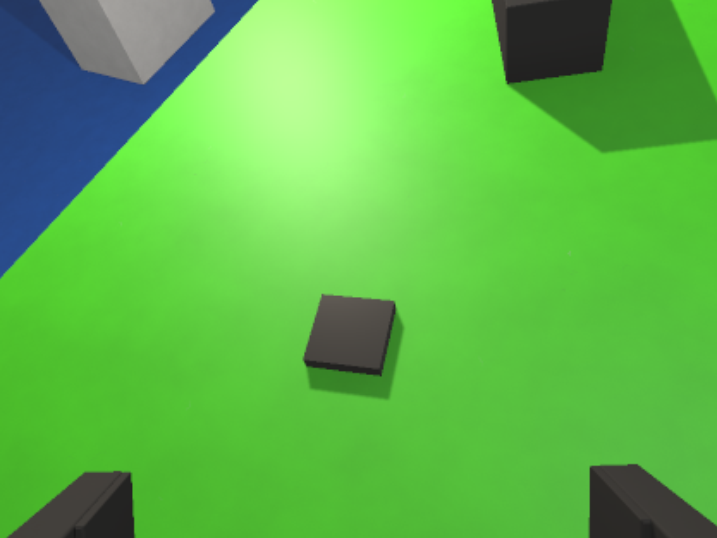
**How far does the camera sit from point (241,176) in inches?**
Looks like 21.7 inches.

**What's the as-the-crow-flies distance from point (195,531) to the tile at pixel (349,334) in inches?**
That's roughly 5.9 inches.

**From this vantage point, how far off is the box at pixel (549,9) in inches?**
Somewhere near 19.8 inches.

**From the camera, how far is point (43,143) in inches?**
87.1 inches from the camera.

